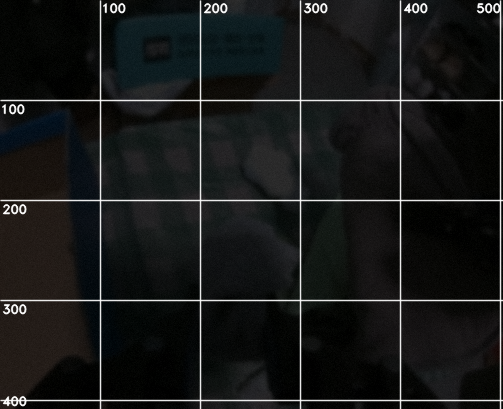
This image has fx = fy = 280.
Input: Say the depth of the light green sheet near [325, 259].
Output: Estimated at 30.3 centimetres.
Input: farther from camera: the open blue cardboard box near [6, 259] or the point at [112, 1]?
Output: The point at [112, 1].
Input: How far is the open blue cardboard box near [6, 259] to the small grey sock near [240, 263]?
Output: They're about 30.0 centimetres apart.
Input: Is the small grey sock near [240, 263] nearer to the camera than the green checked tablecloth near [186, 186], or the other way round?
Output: The small grey sock is nearer.
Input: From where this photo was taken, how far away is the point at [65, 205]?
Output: The depth is 26.5 centimetres.
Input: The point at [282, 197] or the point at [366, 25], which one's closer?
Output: Pretty sure it's the point at [282, 197].
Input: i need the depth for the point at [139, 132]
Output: The camera is 32.0 centimetres from the point at [139, 132].
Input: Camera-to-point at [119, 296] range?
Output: Estimated at 23.1 centimetres.
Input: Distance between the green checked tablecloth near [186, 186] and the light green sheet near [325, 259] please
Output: About 18.0 centimetres, straight-line.
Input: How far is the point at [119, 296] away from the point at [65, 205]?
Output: The distance is about 12.9 centimetres.
